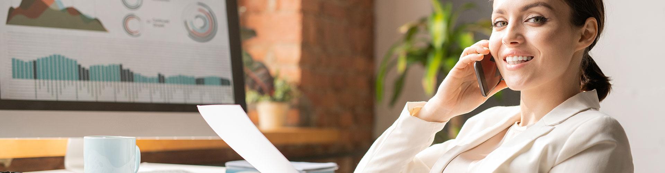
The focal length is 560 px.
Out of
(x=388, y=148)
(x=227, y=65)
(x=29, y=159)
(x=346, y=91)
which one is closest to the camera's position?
(x=388, y=148)

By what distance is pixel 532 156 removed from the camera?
28.7 inches

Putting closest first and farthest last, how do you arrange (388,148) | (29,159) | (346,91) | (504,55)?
(504,55), (388,148), (29,159), (346,91)

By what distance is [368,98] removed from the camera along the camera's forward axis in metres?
2.93

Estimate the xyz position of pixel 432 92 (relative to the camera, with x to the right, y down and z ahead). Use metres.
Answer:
(0.44, 0.03, 2.46)

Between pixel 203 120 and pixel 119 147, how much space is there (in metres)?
0.40

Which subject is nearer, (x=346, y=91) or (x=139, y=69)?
(x=139, y=69)

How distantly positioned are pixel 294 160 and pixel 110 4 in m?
1.44

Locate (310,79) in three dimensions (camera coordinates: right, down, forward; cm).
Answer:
(-10, -3, 252)

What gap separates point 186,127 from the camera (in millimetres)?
1168

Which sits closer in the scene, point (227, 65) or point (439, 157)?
point (439, 157)

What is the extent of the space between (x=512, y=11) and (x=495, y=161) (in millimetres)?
211

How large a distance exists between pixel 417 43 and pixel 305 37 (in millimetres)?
633

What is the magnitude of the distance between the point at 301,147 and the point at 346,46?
0.58 metres

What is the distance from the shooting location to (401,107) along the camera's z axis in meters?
2.84

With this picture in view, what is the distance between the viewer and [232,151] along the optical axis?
2.26 meters

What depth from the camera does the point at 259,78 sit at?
232 centimetres

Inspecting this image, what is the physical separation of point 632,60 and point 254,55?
1.60 metres

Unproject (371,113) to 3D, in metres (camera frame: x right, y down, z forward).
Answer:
(0.21, 0.14, 2.96)

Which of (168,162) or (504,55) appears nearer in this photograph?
(504,55)

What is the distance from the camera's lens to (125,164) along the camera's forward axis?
814mm

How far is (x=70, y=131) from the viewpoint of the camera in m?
1.00

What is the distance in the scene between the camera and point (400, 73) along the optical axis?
2830 mm
